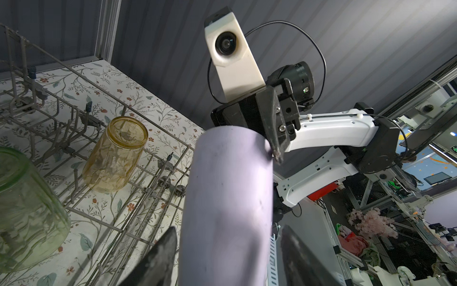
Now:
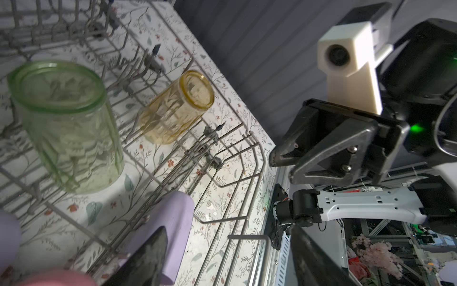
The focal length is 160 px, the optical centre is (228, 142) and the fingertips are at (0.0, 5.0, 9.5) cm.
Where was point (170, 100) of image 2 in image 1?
[104, 149]
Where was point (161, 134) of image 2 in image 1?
[110, 182]
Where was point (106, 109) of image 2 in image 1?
[28, 178]
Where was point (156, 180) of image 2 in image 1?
[116, 229]
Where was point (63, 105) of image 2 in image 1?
out of view
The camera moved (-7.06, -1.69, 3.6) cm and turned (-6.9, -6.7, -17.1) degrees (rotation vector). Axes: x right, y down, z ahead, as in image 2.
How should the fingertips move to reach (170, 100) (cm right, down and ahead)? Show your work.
In image 1: (104, 149)
Lens distortion: small
Corrected for the turn = (104, 149) rotated by (6.9, 6.7, 17.1) degrees = (136, 98)
Disparity in x = 136 - 170 = -34 px
Pixels from centre = 136 - 228 = -92 px
Depth = (focal length * move right - pixels from centre * move ahead) / disparity = (160 * (-7.06) - (-92) * 3.6) / (-34) = (-1129.6 - (-331.2)) / (-34) = -798.4 / (-34) = 23.5 cm
Right of the camera ~ -8.5 cm
Down from the camera ~ -5.8 cm
From the fingertips = (right, down, depth) - fingertips = (-8.5, -5.8, 23.5) - (0.0, 5.0, 9.5) = (-8.5, -10.8, 14.0) cm
Between the fingers? no
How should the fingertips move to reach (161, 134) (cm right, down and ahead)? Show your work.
In image 1: (110, 182)
Lens distortion: small
Corrected for the turn = (110, 182) rotated by (6.9, 6.7, 17.1) degrees = (134, 130)
Disparity in x = 134 - 161 = -27 px
Pixels from centre = 134 - 228 = -94 px
Depth = (focal length * move right - pixels from centre * move ahead) / disparity = (160 * (-7.06) - (-94) * 3.6) / (-27) = (-1129.6 - (-338.4)) / (-27) = -791.2 / (-27) = 29.3 cm
Right of the camera = (x - centre x) * depth / focal length = (161 - 228) * 29.3 / 160 = -12.3 cm
Down from the camera = (y - centre y) * depth / focal length = (134 - 142) * 29.3 / 160 = -1.5 cm
From the fingertips = (right, down, depth) - fingertips = (-12.3, -1.5, 29.3) - (0.0, 5.0, 9.5) = (-12.3, -6.5, 19.8) cm
Between the fingers? no
